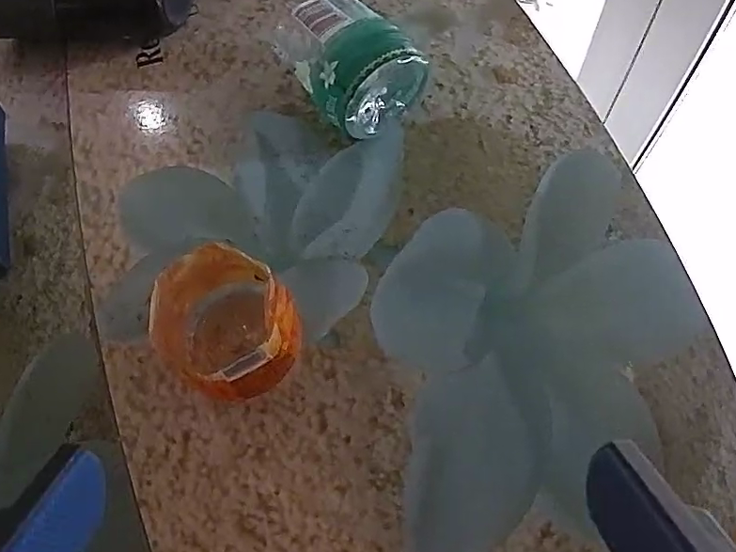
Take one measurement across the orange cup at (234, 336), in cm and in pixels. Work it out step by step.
Actual size: about 7.7 cm
Edges: (168, 266), (279, 383)
Size in pixels = sqrt((279 - 168)^2 + (383 - 266)^2) = 161 px
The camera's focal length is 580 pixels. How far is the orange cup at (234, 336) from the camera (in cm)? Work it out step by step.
Distance from the camera = focal length * actual size / size in pixels = 580 * 7.7 / 161 = 27.7 cm
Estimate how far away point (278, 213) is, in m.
0.328
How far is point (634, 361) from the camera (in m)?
0.283
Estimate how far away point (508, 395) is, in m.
0.283
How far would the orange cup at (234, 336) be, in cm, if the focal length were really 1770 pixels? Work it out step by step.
Distance from the camera = focal length * actual size / size in pixels = 1770 * 7.7 / 161 = 84.7 cm
